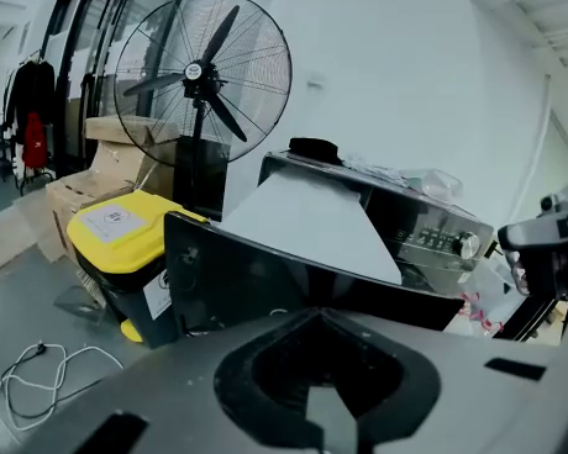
Work out how far the spot at (238, 190) is from the camera's viewpoint. Answer in centimetres.
~114.5 cm
How far is the spot at (387, 115) from me, looking through this camera? Answer in centimetres.
~84.6 cm
Which object has the greater depth, the spot at (487, 218) or the spot at (273, 280)?
the spot at (487, 218)
Pick the farther one: the spot at (434, 193) or the spot at (305, 73).
the spot at (305, 73)
